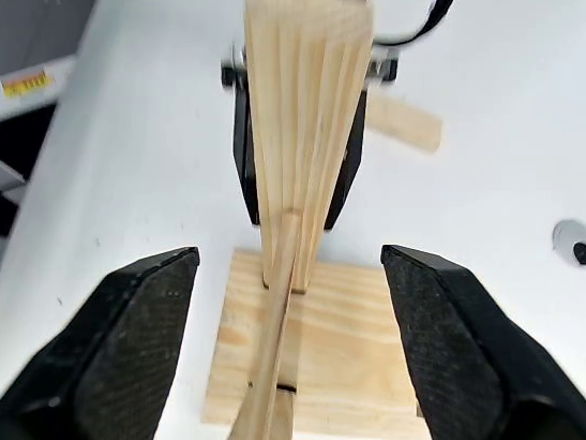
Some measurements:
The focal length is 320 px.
- Distance from the surface at 92,259 to the surface at 299,201?
- The distance of the surface at 299,201 from the surface at 92,259 is about 24.2 cm.
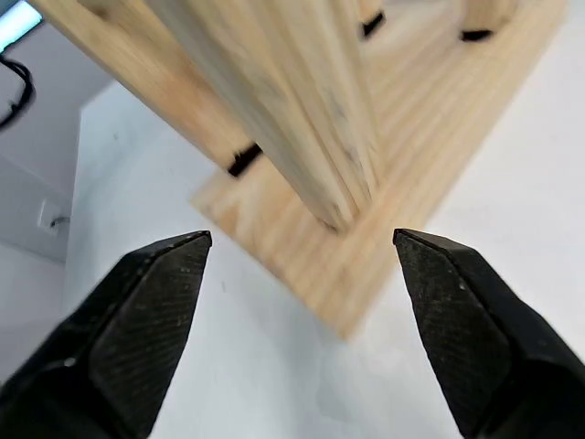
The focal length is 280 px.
- Distance from the surface at 300,301 to the surface at 245,393?
- The distance of the surface at 245,393 from the surface at 300,301 is about 5.2 cm.
